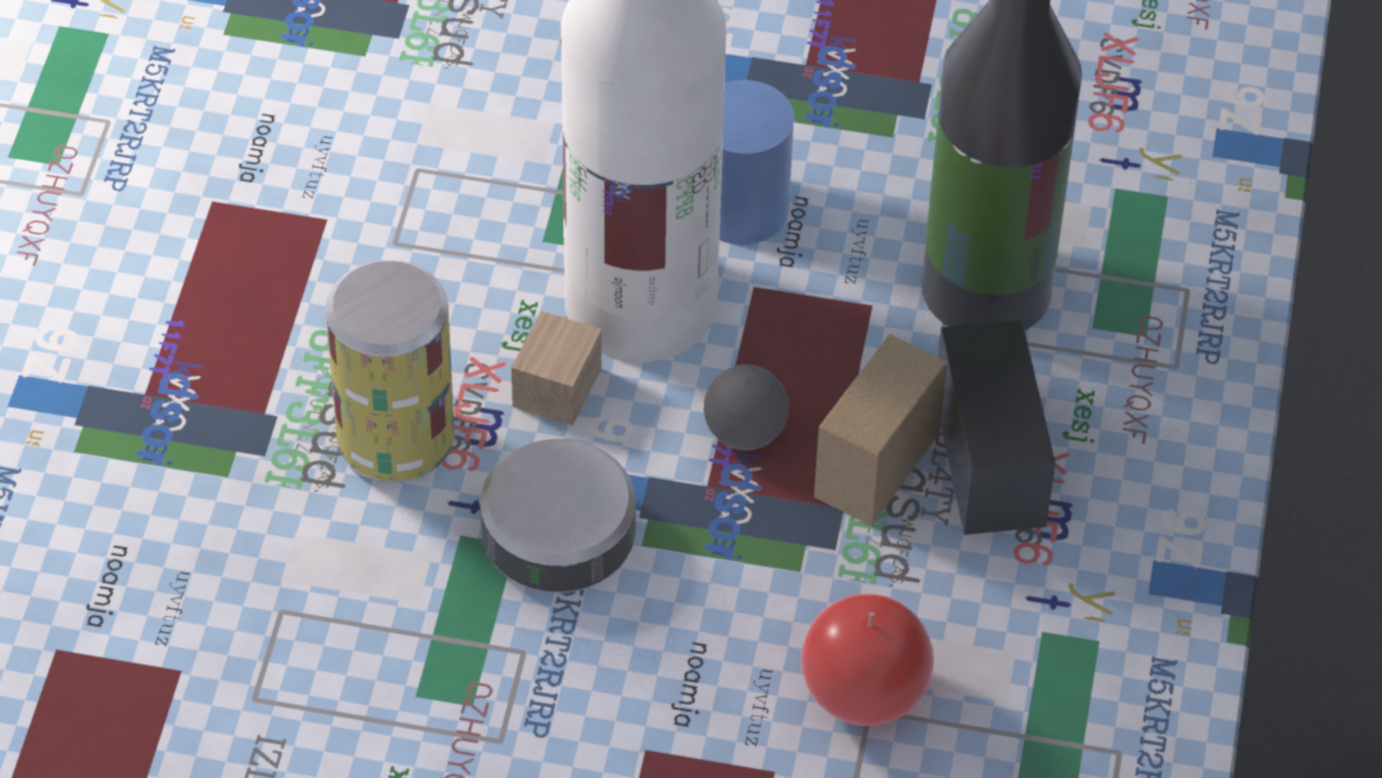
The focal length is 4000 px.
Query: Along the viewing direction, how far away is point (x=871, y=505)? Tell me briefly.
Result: By my estimate, point (x=871, y=505) is 2.20 m from the camera.
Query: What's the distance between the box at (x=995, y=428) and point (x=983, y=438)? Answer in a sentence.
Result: The real-world distance between the box at (x=995, y=428) and point (x=983, y=438) is approximately 0.01 m.
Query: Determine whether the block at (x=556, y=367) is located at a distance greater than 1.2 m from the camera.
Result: Yep.
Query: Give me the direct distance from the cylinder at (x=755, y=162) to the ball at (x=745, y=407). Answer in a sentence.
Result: The estimated distance from the ball at (x=745, y=407) to the cylinder at (x=755, y=162) is 0.16 m.
